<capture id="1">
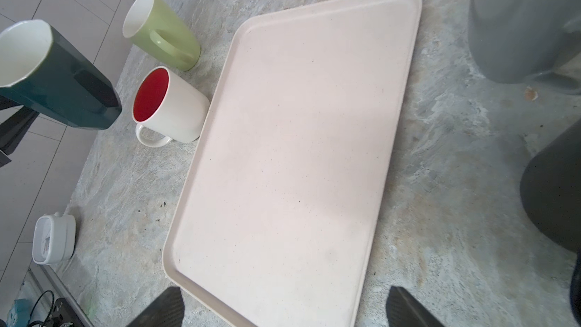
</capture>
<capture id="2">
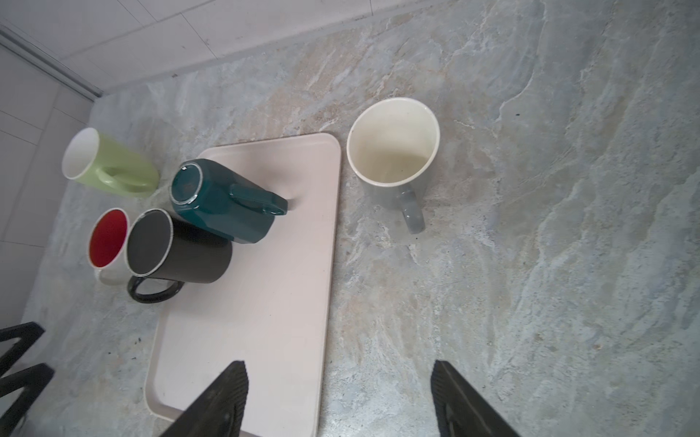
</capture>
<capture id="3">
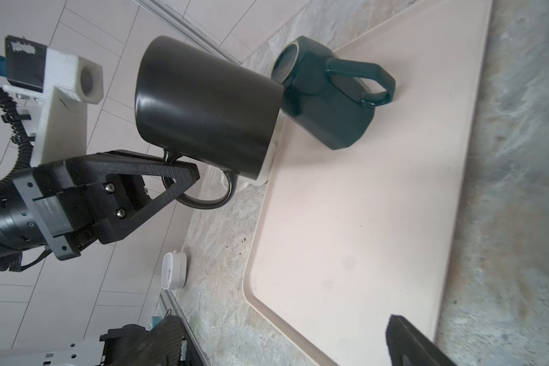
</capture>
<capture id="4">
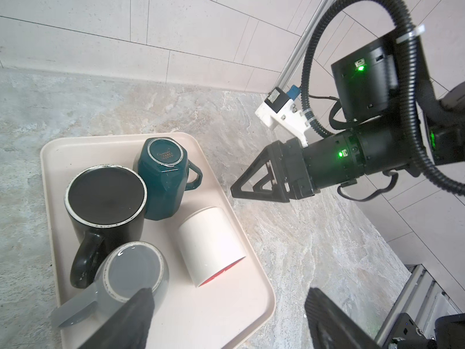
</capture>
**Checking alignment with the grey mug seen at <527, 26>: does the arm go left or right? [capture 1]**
right

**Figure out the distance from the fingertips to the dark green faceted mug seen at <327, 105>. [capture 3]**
approx. 21.5 centimeters

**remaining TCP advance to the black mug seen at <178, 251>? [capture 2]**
approx. 19.1 centimeters

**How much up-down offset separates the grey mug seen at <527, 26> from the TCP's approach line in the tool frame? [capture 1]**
up: 9.2 centimeters

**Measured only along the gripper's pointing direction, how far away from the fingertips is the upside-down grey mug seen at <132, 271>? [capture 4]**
approx. 6.1 centimeters

